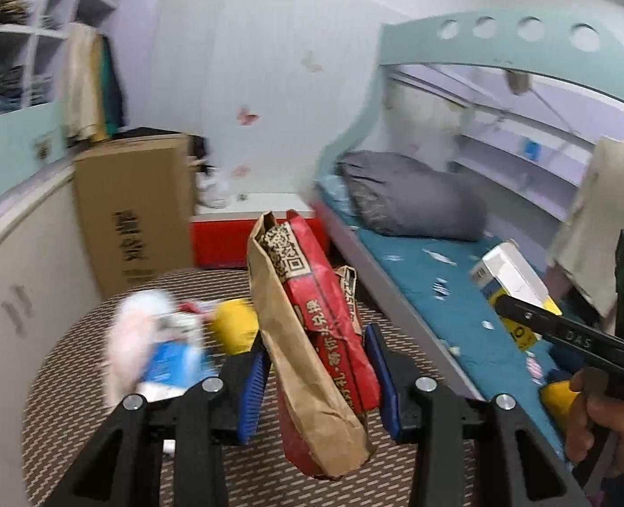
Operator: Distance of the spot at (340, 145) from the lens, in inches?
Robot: 66.5 inches
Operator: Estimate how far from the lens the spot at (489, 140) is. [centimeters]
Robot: 163.0 centimeters
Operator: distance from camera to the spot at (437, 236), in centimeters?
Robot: 142.0 centimeters
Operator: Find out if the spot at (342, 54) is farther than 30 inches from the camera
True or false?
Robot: true
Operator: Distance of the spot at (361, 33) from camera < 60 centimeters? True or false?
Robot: false
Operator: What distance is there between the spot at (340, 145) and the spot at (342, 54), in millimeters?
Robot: 623 millimeters
